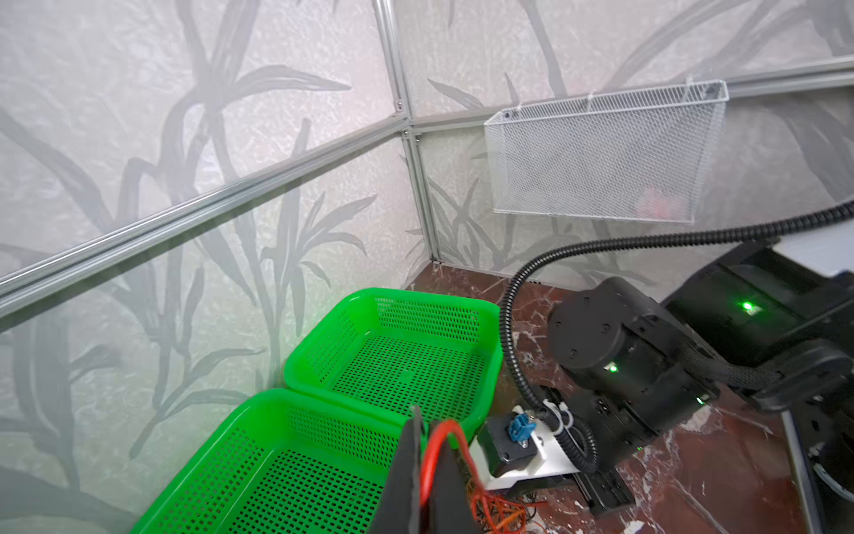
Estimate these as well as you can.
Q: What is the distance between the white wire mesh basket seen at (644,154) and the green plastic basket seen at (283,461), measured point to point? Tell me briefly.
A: It comes to 30.1 inches.
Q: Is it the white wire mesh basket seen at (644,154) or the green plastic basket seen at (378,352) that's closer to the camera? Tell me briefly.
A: Closer: the white wire mesh basket
